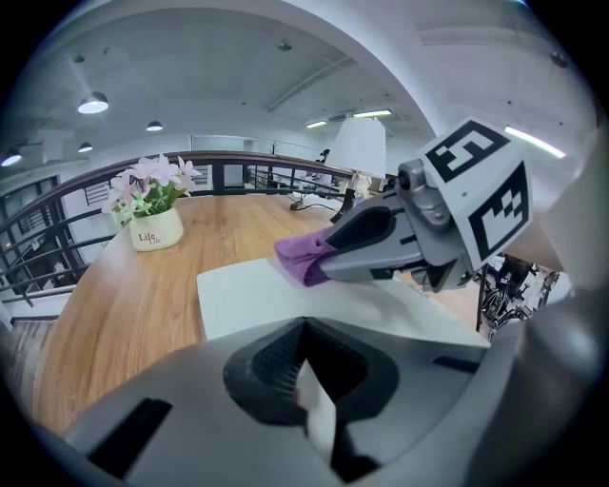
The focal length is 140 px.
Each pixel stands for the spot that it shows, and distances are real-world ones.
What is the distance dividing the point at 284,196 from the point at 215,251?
64.6cm

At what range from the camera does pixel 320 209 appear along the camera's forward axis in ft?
2.261

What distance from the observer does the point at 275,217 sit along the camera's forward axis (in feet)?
1.654

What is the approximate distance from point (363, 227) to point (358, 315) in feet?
0.314

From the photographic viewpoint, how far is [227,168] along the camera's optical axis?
4.612 meters

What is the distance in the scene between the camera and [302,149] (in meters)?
5.136

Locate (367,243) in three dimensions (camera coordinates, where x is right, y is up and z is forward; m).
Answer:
(0.058, 0.002, 0.124)

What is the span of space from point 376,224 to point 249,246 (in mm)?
264

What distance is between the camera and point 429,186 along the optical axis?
0.291 ft

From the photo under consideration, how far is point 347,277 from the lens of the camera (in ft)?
0.449

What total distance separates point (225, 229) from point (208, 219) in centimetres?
11.0

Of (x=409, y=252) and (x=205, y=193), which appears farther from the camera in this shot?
(x=205, y=193)

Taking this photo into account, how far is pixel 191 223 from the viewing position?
375mm

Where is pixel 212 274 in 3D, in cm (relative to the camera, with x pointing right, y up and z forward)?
(-10.4, -3.3, 14.6)

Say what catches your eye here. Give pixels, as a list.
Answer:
- flower pot [157, 229]

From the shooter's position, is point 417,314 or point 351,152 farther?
point 351,152

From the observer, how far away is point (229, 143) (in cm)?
412.9

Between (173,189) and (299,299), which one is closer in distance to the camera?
(299,299)
